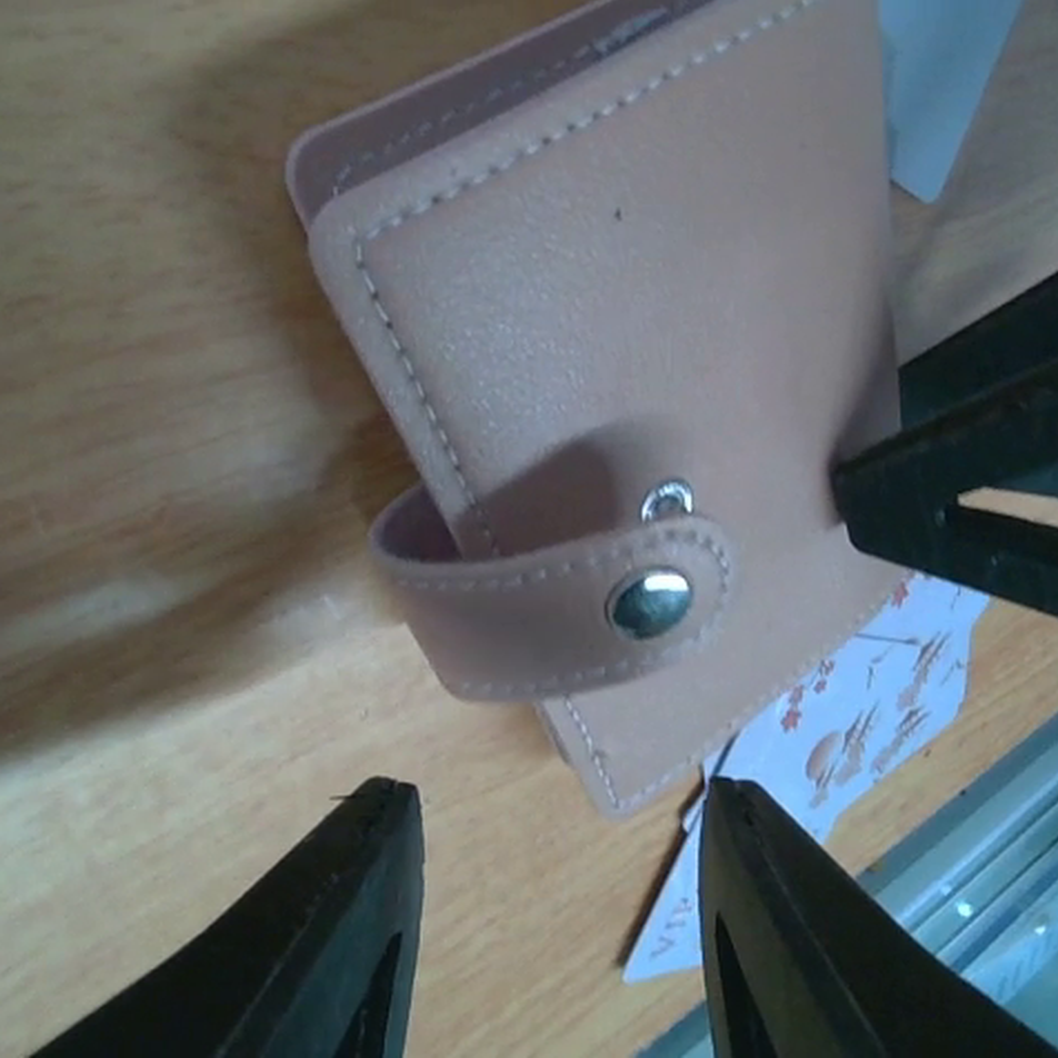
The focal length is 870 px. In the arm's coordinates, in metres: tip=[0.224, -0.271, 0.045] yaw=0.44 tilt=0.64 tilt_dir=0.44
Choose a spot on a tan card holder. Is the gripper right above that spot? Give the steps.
Tan card holder: at (599, 247)
Spot straight below the gripper: (412, 670)
Error right in the picture: about 0.017 m
Error up in the picture: about 0.059 m
Picture right, in the arm's axes = (cos(yaw), sin(yaw)) = (cos(0.44), sin(0.44)) = (0.905, 0.426)
Picture up, in the arm's axes = (-sin(yaw), cos(yaw)) = (-0.426, 0.905)
Move = error right * picture right + error up * picture up = 0.017 * (0.905, 0.426) + 0.059 * (-0.426, 0.905) = (-0.010, 0.061) m
New position = tip + move = (0.224, -0.271) + (-0.010, 0.061) = (0.214, -0.210) m
Length of the move = sqrt((-0.010)^2 + 0.061^2) = 0.062 m
Lined up (within 0.02 m)? 0.062 >= 0.02, so no
